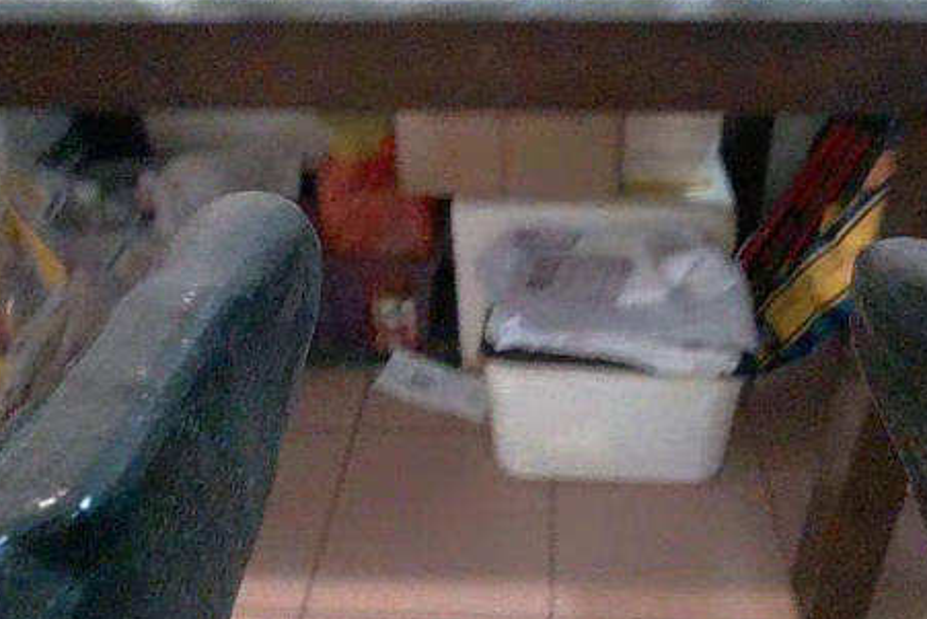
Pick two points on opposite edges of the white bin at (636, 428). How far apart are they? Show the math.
Actual size ≈ 28.6 cm
Edge pixels: (492, 417), (727, 435)
Size in pixels = √((727 − 492)² + (435 − 417)²) = 236 px
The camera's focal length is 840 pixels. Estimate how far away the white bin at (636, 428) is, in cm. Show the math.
Depth = focal length × actual size ÷ size in pixels = 840 × 28.6 ÷ 236 = 101.8 cm
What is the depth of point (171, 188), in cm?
119.2
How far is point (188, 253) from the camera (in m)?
0.081
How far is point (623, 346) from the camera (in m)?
0.938
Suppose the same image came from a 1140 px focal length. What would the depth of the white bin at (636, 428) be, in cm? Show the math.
Depth = focal length × actual size ÷ size in pixels = 1140 × 28.6 ÷ 236 = 138.2 cm
